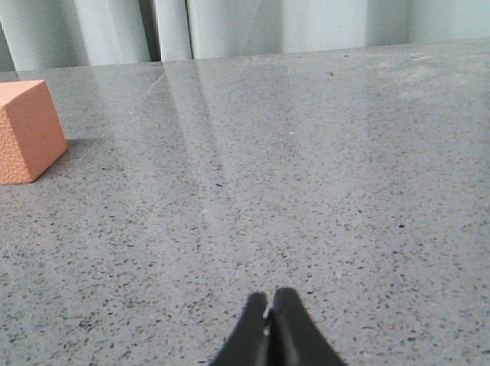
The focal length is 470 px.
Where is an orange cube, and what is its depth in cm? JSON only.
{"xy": [15, 138], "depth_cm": 33.4}
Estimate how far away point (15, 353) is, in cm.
20.7
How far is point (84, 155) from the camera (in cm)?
39.0
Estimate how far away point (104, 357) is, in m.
0.200
